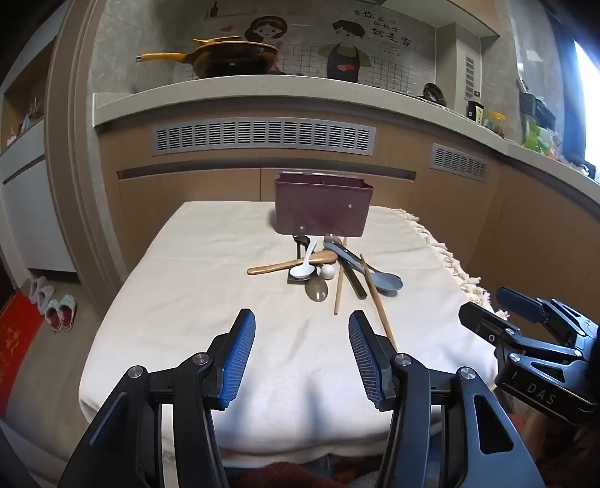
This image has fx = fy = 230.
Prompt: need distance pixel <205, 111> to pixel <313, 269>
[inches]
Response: ~18.3 inches

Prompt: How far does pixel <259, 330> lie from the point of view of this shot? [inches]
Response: ~10.0 inches

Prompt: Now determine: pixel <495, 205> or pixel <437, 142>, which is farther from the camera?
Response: pixel <495, 205>

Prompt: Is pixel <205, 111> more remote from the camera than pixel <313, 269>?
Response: yes

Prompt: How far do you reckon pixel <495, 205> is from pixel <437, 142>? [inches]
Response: ~15.4 inches

